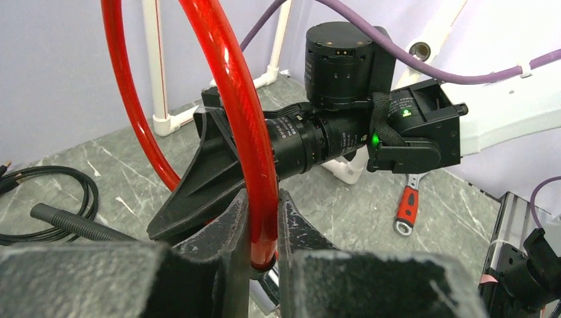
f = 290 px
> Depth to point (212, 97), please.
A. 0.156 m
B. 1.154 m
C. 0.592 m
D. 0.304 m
D
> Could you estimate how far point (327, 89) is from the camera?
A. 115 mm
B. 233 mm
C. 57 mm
B
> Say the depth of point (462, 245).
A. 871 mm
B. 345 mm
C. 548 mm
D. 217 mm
C
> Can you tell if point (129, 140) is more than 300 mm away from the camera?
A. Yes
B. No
A
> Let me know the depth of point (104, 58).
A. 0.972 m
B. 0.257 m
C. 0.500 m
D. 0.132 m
C
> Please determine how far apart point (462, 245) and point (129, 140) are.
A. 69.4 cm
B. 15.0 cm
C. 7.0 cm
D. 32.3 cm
A
